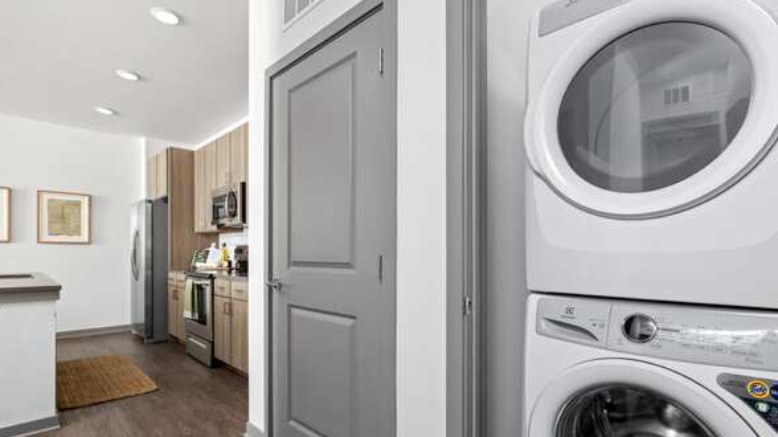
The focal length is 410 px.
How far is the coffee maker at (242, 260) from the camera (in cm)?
433.2
